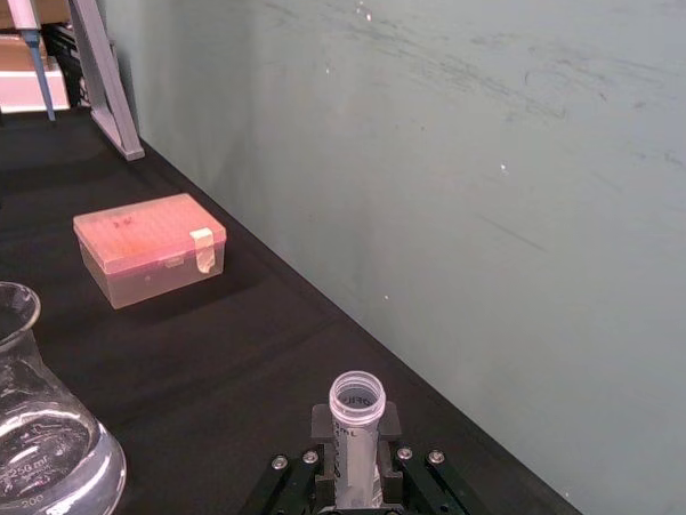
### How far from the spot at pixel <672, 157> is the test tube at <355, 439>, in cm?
about 55.0 cm

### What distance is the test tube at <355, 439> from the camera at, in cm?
about 14.4 cm

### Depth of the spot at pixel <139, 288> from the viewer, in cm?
about 40.6 cm

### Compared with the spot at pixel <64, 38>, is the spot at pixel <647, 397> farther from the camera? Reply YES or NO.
NO

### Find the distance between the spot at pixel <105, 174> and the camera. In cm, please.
about 58.4 cm

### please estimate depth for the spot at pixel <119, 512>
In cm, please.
about 26.9 cm

